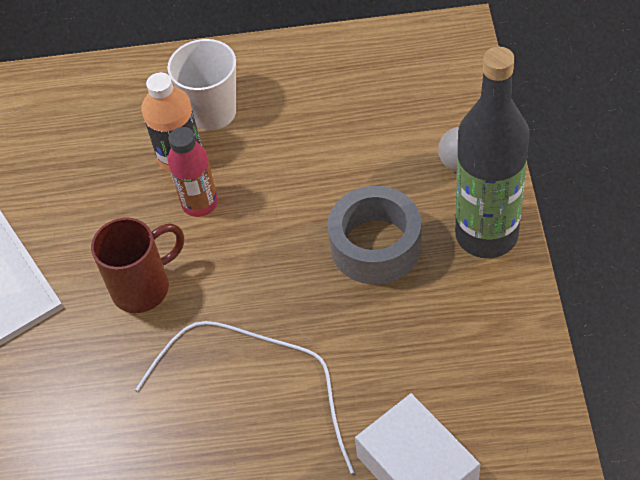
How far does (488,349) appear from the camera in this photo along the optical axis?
50.51 inches

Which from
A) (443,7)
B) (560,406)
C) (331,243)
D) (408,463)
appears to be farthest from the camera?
(443,7)

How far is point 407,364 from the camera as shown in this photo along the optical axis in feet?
4.20

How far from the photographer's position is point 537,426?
1.23 meters

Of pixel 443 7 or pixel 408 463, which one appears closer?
pixel 408 463

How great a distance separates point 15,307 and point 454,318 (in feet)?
1.71

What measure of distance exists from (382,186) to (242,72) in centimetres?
30.9

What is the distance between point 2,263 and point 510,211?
0.62 meters

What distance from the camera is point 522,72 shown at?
7.679 ft

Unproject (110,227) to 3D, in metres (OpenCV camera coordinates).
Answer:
(-0.241, -0.014, 1.312)

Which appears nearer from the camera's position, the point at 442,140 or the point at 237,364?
the point at 237,364

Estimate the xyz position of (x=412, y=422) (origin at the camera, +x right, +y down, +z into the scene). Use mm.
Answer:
(96, 189, 1184)

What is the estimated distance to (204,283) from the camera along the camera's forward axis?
4.476ft

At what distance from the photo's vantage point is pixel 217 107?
1458 mm

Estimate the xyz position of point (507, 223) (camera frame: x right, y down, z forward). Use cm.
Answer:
(21.4, -1.9, 130.1)

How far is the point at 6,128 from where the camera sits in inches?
60.30

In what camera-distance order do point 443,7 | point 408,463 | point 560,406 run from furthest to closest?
point 443,7, point 560,406, point 408,463

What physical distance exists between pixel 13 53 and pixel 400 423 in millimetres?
1622

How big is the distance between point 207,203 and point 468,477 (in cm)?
47.7

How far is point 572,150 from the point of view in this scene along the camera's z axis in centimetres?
221.6

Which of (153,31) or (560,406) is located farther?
(153,31)

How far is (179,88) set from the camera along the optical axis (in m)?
1.43

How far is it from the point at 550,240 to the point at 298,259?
857 millimetres
